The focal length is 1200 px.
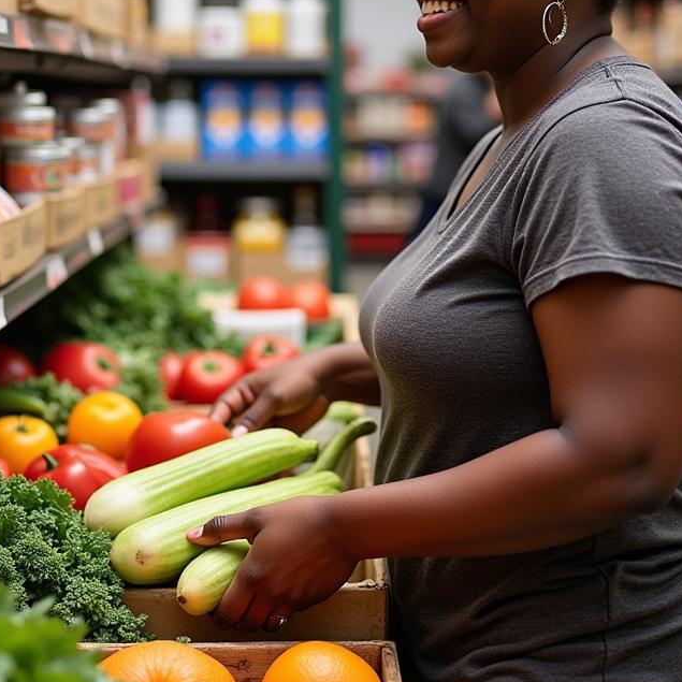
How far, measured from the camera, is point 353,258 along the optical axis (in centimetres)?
1298

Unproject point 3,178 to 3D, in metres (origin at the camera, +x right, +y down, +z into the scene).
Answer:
(-0.69, -0.33, 2.43)

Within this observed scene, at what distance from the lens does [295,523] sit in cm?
150

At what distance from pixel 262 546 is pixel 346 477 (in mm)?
770

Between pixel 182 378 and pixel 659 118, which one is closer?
pixel 659 118

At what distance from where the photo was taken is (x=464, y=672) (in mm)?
1566

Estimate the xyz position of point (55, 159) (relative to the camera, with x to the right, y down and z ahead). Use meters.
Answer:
(-0.60, -0.38, 2.51)

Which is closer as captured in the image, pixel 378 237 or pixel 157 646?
pixel 157 646

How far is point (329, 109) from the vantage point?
589 cm

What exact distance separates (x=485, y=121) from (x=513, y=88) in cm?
434

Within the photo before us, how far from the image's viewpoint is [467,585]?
158 cm

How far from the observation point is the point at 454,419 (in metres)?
1.55

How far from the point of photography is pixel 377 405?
235 cm

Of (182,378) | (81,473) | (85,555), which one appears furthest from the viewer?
(182,378)

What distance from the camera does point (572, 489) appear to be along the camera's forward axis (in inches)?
52.6

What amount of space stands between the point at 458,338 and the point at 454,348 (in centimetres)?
1

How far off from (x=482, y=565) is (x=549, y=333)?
0.37 metres

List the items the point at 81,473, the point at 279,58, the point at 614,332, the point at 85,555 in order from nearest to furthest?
the point at 614,332 < the point at 85,555 < the point at 81,473 < the point at 279,58

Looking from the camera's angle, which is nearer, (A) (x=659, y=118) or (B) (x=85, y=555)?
(A) (x=659, y=118)

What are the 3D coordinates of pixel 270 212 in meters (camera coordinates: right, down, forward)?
(-0.36, -0.65, 5.98)

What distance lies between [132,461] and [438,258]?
2.72 feet

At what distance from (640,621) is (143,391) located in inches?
65.8

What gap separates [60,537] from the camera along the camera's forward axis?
1714 millimetres
